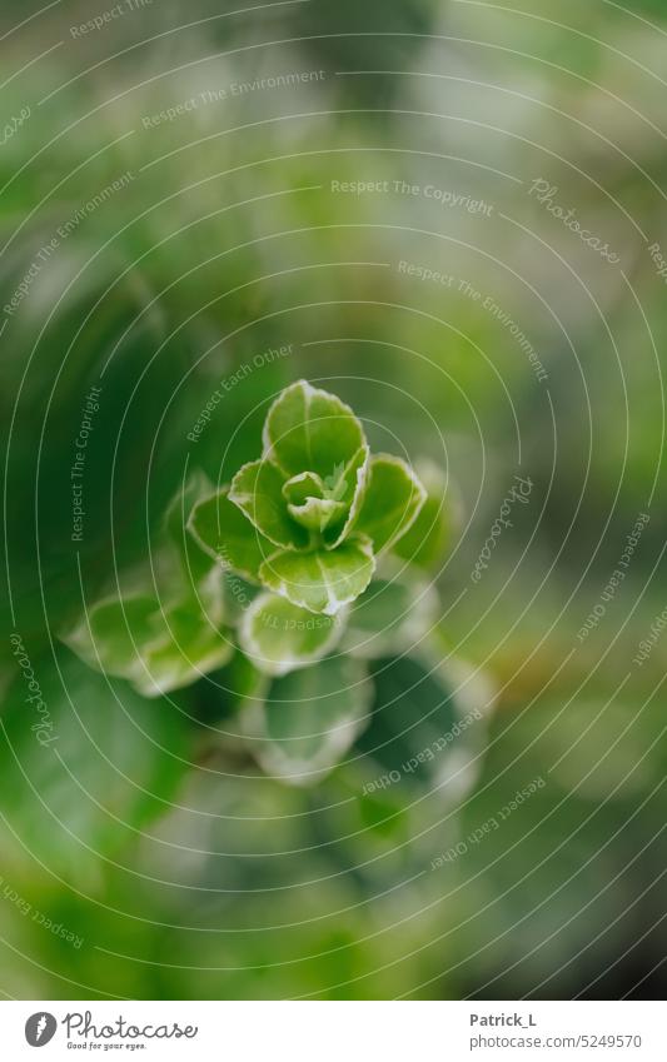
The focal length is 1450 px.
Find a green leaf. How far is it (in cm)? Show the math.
Location: (149, 643)
Opposite edges: (65, 636), (230, 652)
Size in the image = sqrt((230 - 65)^2 + (652 - 636)^2) = 166 px
True size ≈ 3.0 cm
Depth = focal length * true size / size in the image = 1450 * 3.0 / 166 = 26.2 cm
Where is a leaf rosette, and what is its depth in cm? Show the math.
Location: (309, 505)
Opposite edges: (259, 583), (359, 423)
Size in the image = sqrt((359 - 259)^2 + (583 - 423)^2) = 189 px
True size ≈ 3.2 cm
Depth = focal length * true size / size in the image = 1450 * 3.2 / 189 = 24.6 cm
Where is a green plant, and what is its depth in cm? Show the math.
Location: (290, 591)
Opposite edges: (155, 696), (407, 463)
Size in the image = sqrt((407 - 155)^2 + (696 - 463)^2) = 343 px
True size ≈ 6.1 cm
Depth = focal length * true size / size in the image = 1450 * 6.1 / 343 = 25.8 cm
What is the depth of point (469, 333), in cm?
28.4
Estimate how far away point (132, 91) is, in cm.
29.0
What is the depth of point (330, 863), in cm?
27.8
